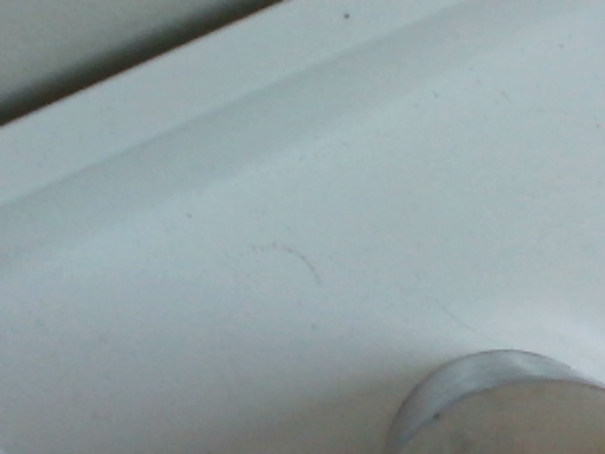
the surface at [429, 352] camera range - 0.380m
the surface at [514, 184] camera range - 0.379m
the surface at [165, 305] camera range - 0.383m
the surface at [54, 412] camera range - 0.384m
